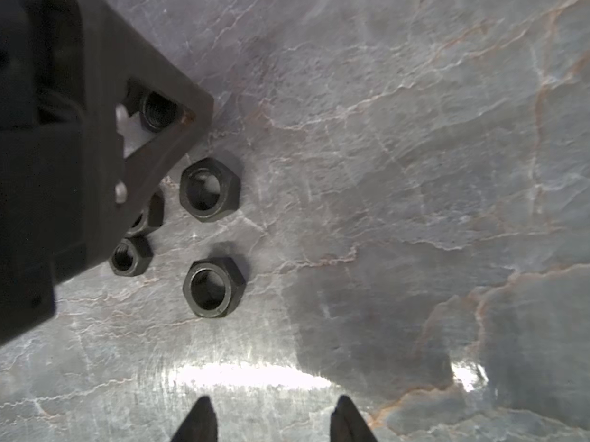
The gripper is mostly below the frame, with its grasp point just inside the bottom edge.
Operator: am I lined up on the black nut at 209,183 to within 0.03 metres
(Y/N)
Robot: N.
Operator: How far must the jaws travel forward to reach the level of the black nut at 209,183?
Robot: 7.9 centimetres.
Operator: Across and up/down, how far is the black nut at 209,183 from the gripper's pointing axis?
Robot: Left: 2.8 centimetres / up: 4.3 centimetres.
